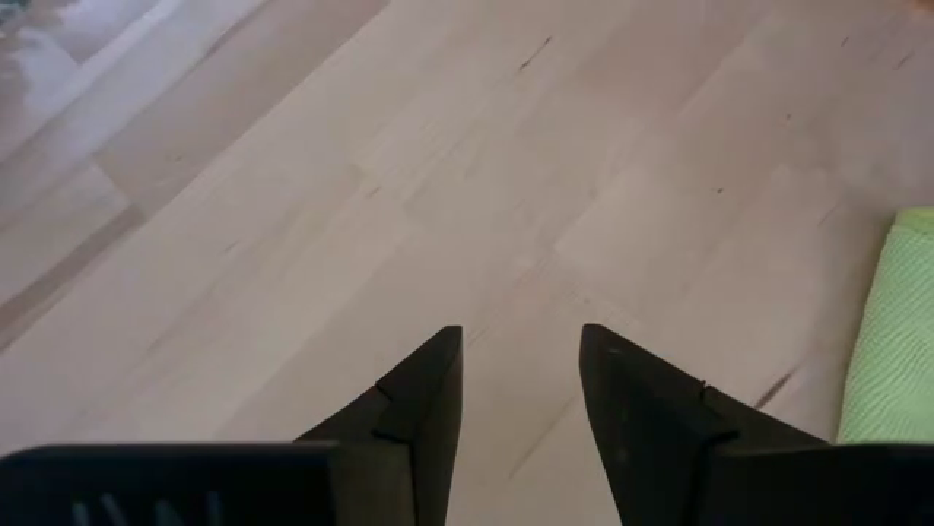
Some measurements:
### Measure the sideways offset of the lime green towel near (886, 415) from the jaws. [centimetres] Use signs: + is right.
13.6

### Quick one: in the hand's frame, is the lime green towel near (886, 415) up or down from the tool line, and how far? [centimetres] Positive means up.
-4.9

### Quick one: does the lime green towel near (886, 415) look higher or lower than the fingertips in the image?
lower

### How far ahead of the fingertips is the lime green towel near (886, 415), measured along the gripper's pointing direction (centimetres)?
4.1

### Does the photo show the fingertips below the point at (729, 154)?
yes

